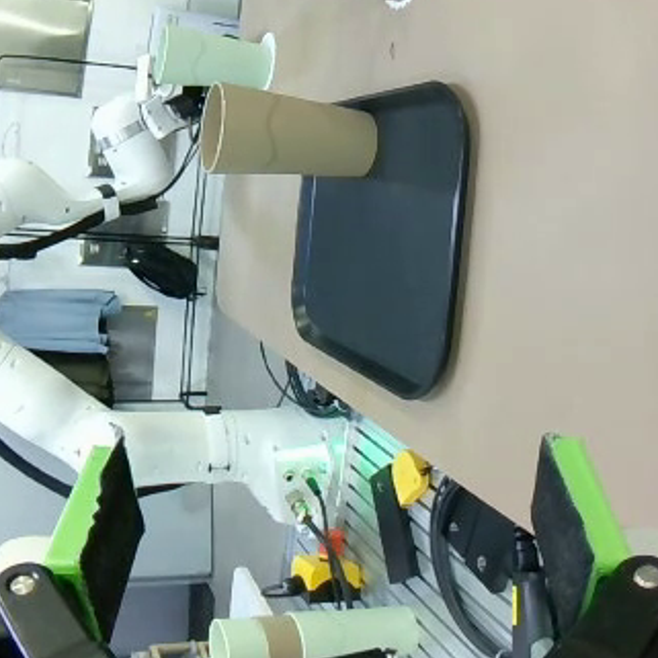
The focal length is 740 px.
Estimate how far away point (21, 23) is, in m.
4.033
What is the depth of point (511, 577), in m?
0.684
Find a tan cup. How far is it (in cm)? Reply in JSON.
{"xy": [255, 130], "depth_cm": 64.9}
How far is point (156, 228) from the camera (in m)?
4.427
